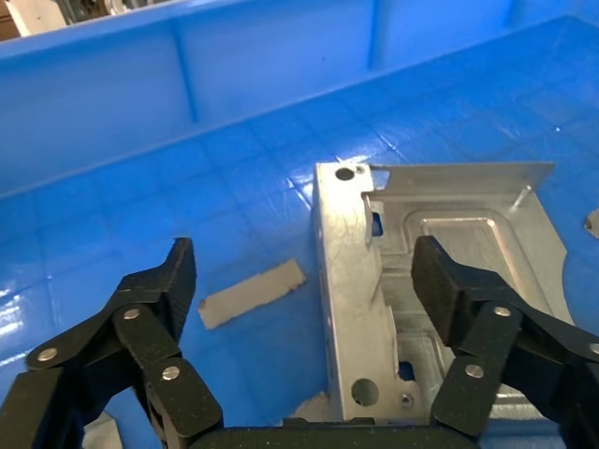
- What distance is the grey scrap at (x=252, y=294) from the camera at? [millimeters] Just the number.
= 264
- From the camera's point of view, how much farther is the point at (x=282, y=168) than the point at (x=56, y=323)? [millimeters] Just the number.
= 95
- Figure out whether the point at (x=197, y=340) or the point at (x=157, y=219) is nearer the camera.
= point at (x=197, y=340)
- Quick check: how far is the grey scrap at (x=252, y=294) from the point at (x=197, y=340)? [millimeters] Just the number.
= 45
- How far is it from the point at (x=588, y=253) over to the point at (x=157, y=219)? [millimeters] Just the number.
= 309
